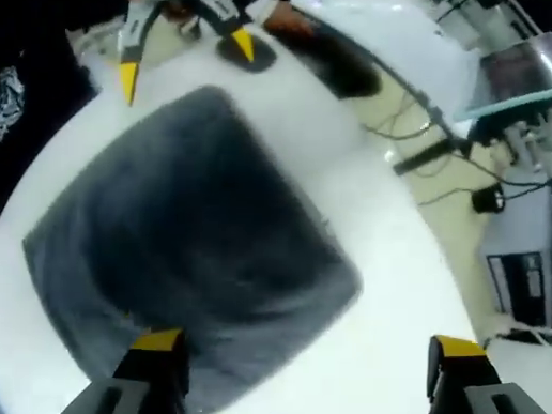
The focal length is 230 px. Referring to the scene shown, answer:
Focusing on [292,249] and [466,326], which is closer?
[292,249]

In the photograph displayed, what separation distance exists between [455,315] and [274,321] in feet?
1.154

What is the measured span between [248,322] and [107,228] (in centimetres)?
18.9

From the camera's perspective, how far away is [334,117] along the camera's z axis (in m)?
0.304

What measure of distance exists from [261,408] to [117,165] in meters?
0.344

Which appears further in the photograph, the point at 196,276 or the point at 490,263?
the point at 490,263

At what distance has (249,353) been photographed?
203 millimetres

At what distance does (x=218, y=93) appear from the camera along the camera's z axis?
0.878ft

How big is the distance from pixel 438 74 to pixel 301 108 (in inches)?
7.59

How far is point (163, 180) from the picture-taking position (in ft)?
0.748

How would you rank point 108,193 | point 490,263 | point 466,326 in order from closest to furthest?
1. point 108,193
2. point 466,326
3. point 490,263

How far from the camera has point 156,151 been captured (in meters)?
0.233

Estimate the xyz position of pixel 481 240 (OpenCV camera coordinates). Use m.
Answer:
(1.774, 0.227, 1.348)

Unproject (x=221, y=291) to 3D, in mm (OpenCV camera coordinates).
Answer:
(-56, 84, 214)

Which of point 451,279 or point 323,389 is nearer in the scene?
point 323,389

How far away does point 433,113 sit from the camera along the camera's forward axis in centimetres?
19.2

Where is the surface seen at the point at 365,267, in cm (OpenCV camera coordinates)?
(11.3, 7.7, 26.5)

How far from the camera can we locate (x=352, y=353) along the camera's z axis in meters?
0.238

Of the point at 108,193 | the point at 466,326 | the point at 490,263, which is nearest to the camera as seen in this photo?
the point at 108,193

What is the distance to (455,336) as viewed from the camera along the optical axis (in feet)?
0.920

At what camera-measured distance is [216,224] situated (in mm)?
229

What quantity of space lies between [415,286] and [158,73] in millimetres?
503

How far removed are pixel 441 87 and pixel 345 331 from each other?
328 mm
